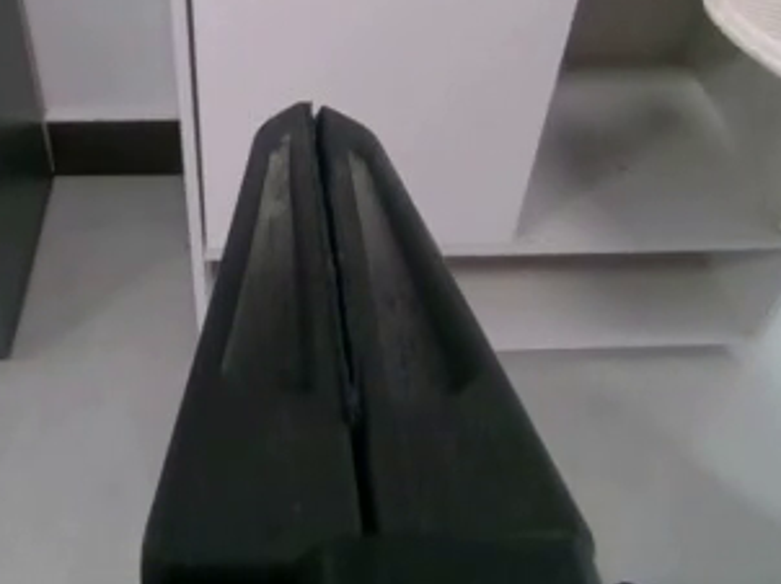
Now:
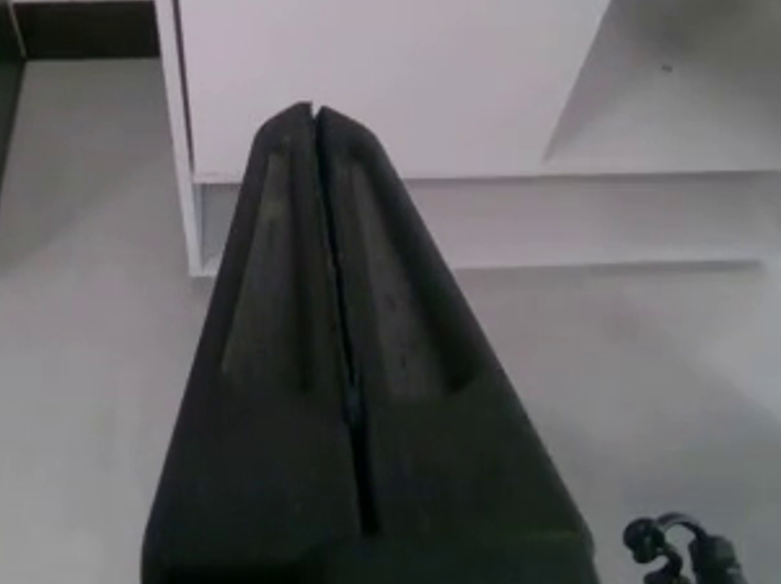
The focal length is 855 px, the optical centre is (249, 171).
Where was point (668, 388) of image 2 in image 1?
[649, 464]
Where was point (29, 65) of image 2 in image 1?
[57, 180]
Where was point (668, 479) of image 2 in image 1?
[654, 558]
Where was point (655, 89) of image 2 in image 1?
[612, 183]
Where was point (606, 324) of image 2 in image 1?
[587, 405]
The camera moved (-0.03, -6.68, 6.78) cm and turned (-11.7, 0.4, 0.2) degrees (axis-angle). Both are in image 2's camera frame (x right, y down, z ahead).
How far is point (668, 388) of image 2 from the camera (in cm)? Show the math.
Same point in image 1: (649, 464)
Lens distortion: small
Corrected for the turn = (649, 464) rotated by (11.7, -0.4, -0.2) degrees = (624, 277)
Disparity in y = 277 - 388 = -111 px
Pixels from centre = 277 - 171 = 106 px
Depth = (focal length * move down - pixels from centre * move ahead) / disparity = (855 * (-6.68) - 106 * 6.78) / (-111) = (-5711.4 - 718.68) / (-111) = -6430.08 / (-111) = 57.9 cm
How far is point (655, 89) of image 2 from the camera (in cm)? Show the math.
Same point in image 1: (612, 183)
Lens distortion: small
Corrected for the turn = (612, 183) rotated by (11.7, -0.4, -0.2) degrees = (611, 5)
Disparity in y = 5 - 89 = -84 px
Pixels from centre = 5 - 171 = -166 px
Depth = (focal length * move down - pixels from centre * move ahead) / disparity = (855 * (-6.68) - (-166) * 6.78) / (-84) = (-5711.4 - (-1125.48)) / (-84) = -4585.92 / (-84) = 54.6 cm
